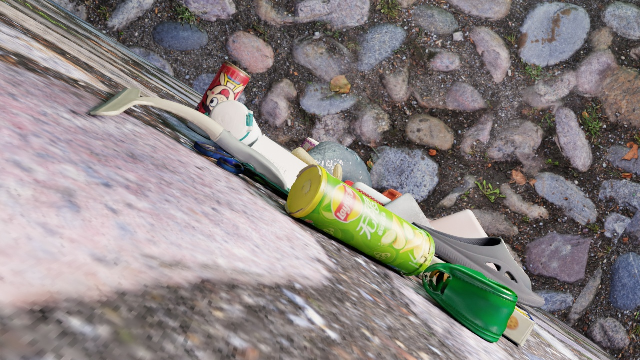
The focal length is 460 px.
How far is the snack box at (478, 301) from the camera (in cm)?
78.2
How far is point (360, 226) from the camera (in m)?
0.578
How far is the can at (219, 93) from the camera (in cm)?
81.0
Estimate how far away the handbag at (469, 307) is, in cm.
62.1
